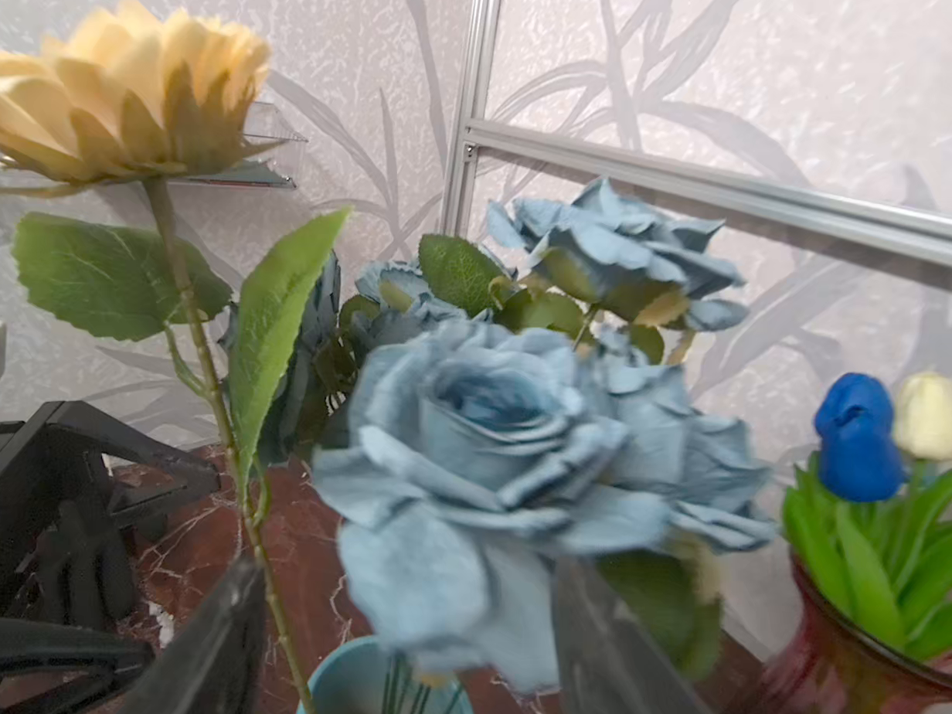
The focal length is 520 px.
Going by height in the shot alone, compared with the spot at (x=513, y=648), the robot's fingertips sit higher.
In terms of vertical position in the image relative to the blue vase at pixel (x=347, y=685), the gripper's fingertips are further up.
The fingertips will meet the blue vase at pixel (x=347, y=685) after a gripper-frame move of 2.7 centimeters to the left, 16.5 centimeters down and 6.9 centimeters forward.
